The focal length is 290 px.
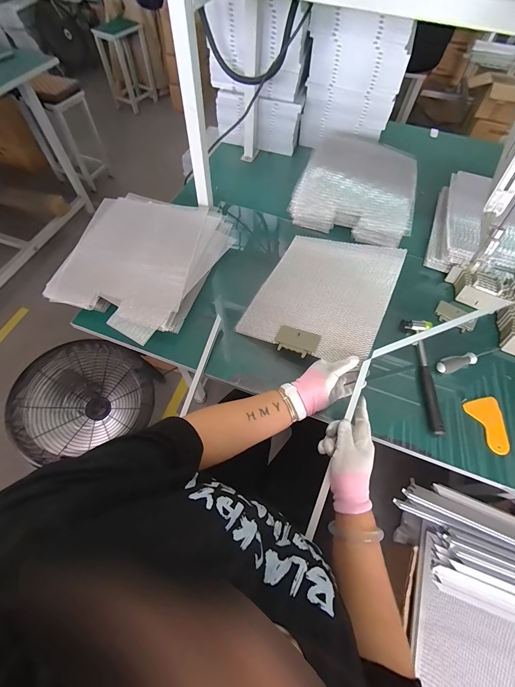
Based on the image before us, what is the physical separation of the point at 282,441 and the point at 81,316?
57.2cm

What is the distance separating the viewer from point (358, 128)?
87.7cm

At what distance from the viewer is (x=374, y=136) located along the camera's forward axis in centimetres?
89.0

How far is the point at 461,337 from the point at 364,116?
0.703 m

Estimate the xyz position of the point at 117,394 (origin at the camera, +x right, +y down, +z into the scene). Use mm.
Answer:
(-500, 180, 1024)

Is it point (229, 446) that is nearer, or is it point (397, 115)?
point (229, 446)

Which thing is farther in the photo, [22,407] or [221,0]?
[22,407]

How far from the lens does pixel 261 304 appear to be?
25.69 inches

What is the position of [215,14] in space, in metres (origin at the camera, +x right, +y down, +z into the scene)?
(-0.100, -0.785, 0.686)

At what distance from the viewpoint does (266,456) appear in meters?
0.732

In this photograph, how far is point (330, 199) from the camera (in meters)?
0.709

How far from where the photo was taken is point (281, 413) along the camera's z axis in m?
0.480

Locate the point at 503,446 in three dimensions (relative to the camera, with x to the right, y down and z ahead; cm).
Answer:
(44.7, 18.7, 52.3)

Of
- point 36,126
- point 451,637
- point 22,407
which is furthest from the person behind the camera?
point 36,126

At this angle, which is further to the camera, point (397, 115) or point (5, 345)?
point (397, 115)

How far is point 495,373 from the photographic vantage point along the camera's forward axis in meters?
0.764

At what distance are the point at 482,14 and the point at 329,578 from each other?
2.631 feet

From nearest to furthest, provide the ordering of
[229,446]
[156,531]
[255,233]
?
[156,531] < [229,446] < [255,233]

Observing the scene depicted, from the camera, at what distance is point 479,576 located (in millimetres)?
565

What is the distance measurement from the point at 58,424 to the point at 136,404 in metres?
0.253

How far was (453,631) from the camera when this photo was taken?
24.66 inches

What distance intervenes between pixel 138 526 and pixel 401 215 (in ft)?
2.516

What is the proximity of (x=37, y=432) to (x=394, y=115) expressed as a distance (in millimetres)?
2723
